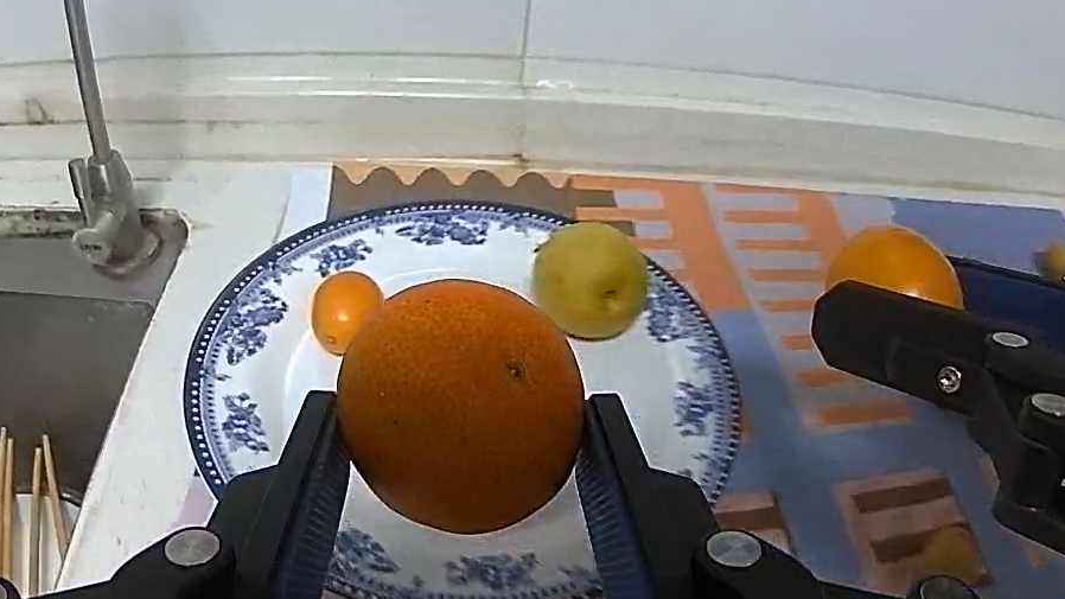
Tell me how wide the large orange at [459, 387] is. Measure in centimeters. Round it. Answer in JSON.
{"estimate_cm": 4}
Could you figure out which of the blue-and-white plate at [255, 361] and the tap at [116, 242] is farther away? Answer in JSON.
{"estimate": "tap"}
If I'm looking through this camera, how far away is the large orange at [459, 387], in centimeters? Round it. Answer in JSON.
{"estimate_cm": 10}
